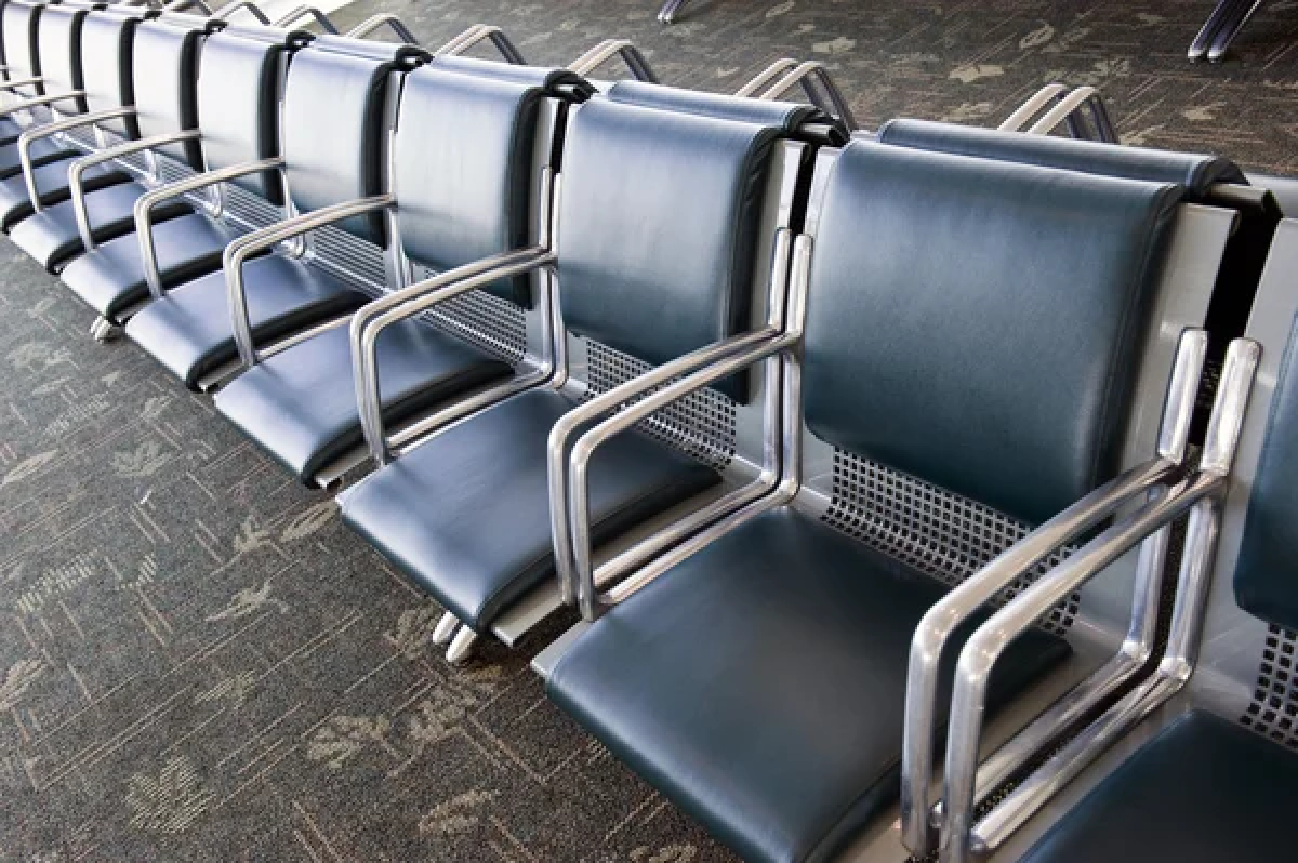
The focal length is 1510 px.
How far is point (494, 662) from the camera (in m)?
2.461
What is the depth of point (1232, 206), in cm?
166.2
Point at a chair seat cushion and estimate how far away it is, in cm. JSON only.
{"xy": [505, 502], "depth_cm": 214.8}
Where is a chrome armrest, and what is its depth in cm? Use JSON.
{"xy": [652, 401], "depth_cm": 195.0}
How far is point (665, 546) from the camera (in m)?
2.111
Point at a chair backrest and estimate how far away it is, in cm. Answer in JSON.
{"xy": [981, 319], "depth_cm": 177.6}
